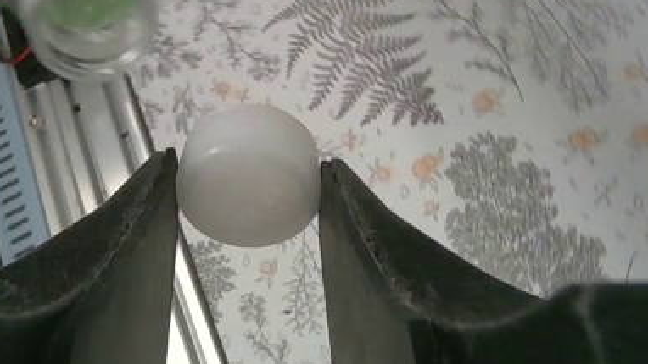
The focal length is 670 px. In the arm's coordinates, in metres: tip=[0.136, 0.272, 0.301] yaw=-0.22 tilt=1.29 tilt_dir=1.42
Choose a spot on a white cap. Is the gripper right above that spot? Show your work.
White cap: at (250, 173)
Where the gripper would land: (249, 170)
Offset right in the image: about 0.003 m
Offset up in the image: about -0.003 m
Image right, in the arm's axes = (cos(yaw), sin(yaw)) = (cos(-0.22), sin(-0.22)) = (0.976, -0.218)
Image up, in the arm's axes = (-sin(yaw), cos(yaw)) = (0.218, 0.976)
Move = offset right * image right + offset up * image up = 0.003 * (0.976, -0.218) + (-0.003) * (0.218, 0.976) = (0.002, -0.004) m
Goal = tip + move = (0.136, 0.272) + (0.002, -0.004) = (0.138, 0.268) m
Distance to move = sqrt(0.002^2 + (-0.004)^2) = 0.004 m
Lined up (within 0.02 m)? 0.004 < 0.02, so yes
